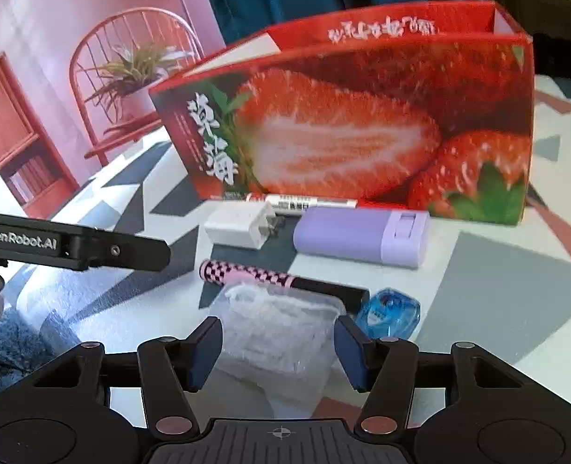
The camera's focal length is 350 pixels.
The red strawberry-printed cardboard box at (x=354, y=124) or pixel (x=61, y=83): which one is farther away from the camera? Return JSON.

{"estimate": "pixel (x=61, y=83)"}

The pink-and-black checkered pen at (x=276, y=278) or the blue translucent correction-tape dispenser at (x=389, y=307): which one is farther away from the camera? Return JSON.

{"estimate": "pink-and-black checkered pen"}

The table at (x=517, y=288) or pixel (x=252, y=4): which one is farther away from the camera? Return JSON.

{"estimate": "pixel (x=252, y=4)"}

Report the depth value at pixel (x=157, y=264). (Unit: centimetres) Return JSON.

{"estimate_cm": 19}

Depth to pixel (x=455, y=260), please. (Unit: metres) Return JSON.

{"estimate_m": 0.20}

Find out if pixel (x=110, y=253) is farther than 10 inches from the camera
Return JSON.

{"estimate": false}

